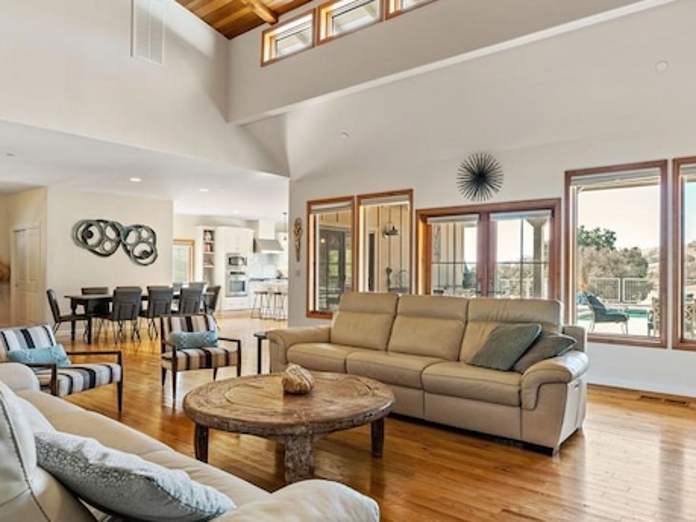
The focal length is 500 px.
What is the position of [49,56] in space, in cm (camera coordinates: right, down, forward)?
(-304, -207, 523)

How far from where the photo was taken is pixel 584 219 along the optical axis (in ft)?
18.1

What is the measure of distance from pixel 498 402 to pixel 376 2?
13.8 ft

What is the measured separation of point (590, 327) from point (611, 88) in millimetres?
2470

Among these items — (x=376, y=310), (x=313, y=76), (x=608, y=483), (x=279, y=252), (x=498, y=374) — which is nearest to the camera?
(x=608, y=483)

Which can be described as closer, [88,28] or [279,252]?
[88,28]

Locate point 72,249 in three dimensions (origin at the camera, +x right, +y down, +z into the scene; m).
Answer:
(-4.90, -0.19, 8.97)

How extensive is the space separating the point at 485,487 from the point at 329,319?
16.6 feet

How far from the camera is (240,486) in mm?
1579

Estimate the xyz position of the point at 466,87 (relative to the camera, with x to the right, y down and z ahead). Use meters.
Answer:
(1.25, -1.82, 5.31)

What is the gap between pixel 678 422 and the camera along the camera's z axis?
12.6 feet

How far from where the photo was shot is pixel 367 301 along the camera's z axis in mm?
4988

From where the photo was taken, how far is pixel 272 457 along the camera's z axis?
3.15 meters

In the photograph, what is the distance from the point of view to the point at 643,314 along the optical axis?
5.12 metres

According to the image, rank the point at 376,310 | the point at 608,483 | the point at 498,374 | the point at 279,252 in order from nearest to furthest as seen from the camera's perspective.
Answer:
the point at 608,483 → the point at 498,374 → the point at 376,310 → the point at 279,252

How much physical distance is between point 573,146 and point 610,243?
1131 millimetres

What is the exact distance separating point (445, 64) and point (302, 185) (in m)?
3.73

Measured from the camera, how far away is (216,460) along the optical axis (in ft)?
10.2

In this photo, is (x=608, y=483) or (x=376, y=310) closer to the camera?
(x=608, y=483)

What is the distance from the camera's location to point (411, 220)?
6.81 m

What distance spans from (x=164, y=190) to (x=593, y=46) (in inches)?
282

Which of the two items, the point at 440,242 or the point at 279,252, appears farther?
the point at 279,252

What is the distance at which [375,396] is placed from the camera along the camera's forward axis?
293 cm
